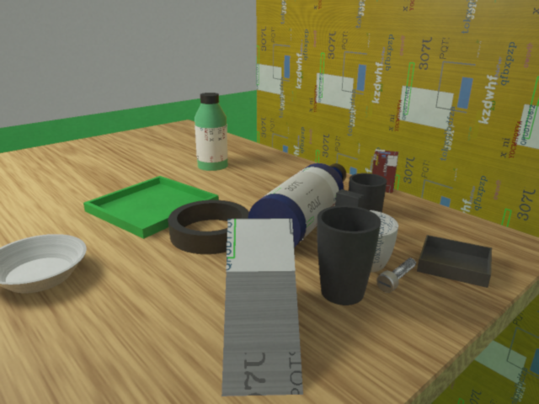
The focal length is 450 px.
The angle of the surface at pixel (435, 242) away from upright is 1 degree.
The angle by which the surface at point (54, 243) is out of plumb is 38 degrees.
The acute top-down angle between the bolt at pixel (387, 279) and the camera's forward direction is 43 degrees.
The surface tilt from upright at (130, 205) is 90 degrees.
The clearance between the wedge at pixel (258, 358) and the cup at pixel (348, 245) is 2 cm.
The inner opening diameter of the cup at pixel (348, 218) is 5 cm.
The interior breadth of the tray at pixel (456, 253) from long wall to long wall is 6 cm.
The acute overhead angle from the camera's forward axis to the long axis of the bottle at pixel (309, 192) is 29 degrees.
